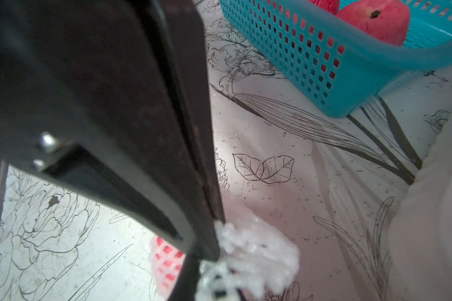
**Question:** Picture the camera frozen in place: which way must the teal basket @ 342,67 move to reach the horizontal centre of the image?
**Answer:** Left

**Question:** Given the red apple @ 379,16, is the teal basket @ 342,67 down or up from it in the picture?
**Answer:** Down

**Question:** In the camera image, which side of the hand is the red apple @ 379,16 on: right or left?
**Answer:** Right

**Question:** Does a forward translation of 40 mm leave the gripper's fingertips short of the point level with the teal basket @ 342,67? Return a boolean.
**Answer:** True

